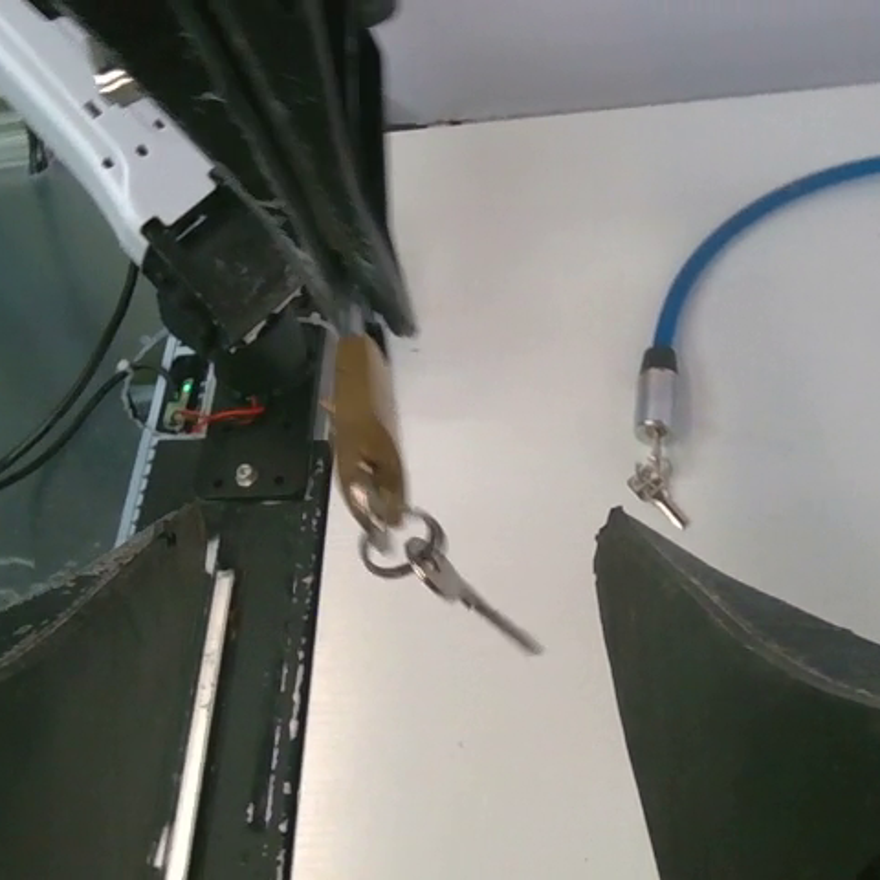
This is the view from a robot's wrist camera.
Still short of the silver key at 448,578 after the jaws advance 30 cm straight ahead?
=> No
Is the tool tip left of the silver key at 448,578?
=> Yes
